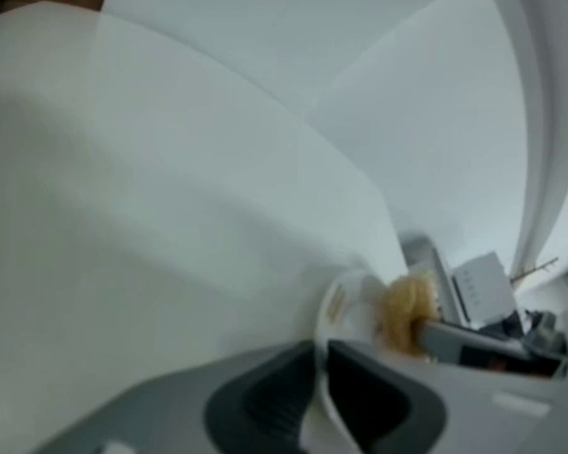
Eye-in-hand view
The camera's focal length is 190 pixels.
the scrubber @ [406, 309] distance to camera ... 14 cm.
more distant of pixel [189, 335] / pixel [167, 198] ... Pixel [167, 198].
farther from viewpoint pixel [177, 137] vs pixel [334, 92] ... Pixel [334, 92].
